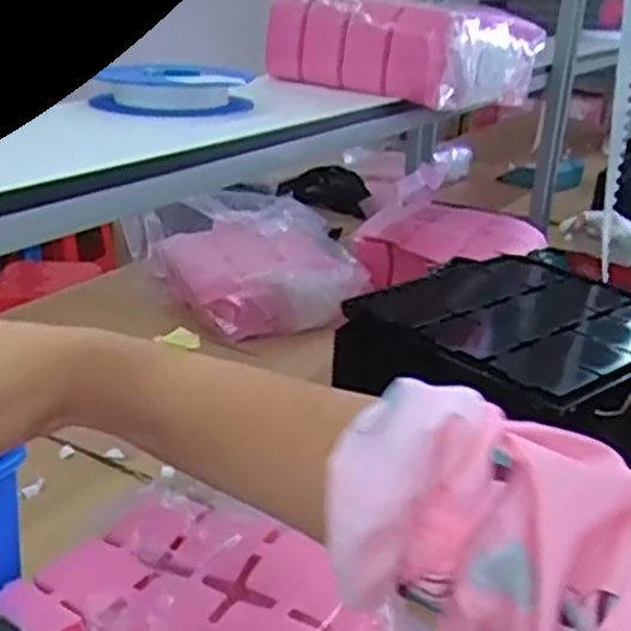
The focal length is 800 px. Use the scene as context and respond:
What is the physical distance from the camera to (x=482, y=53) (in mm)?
1113

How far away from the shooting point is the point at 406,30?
112.0 centimetres

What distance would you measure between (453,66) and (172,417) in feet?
3.100

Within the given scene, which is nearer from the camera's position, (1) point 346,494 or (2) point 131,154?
(1) point 346,494

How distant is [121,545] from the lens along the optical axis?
30.55 inches

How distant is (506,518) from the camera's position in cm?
27.2

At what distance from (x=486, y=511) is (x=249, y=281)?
120.9 cm

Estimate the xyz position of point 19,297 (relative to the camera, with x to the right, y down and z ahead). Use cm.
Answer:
(-95.0, -5.8, 257.4)

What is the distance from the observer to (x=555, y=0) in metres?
1.680

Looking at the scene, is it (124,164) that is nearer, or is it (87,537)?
(87,537)

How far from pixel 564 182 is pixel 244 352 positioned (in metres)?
1.583

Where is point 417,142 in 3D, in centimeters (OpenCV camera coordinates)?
(25.0, -42.3, 197.1)

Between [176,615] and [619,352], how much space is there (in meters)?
0.601

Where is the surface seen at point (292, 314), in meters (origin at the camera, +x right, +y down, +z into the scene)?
(-0.042, -0.002, 1.482)

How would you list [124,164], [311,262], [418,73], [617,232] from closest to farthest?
1. [418,73]
2. [617,232]
3. [124,164]
4. [311,262]

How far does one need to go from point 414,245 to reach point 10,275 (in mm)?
1575

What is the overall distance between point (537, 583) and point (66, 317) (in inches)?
53.32

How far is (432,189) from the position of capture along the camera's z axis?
2.102 m

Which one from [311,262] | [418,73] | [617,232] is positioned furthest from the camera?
[311,262]

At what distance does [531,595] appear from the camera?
264 millimetres

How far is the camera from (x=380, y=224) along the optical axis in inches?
63.06

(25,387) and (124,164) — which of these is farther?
(124,164)

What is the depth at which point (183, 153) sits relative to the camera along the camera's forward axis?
136.4 centimetres
